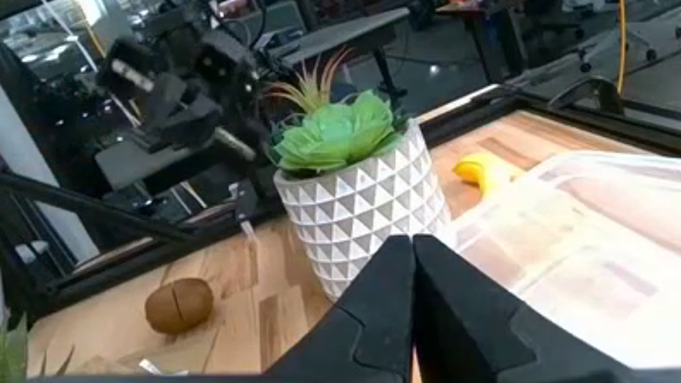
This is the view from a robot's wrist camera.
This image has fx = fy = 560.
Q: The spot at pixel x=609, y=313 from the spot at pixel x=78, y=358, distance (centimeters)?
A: 52 cm
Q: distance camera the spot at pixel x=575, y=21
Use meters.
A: 3.77 m
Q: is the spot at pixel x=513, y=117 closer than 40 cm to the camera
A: No
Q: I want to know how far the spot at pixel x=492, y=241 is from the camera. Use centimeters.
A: 41 cm
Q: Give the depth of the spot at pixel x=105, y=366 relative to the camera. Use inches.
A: 21 in
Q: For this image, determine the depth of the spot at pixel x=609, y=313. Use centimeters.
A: 35 cm
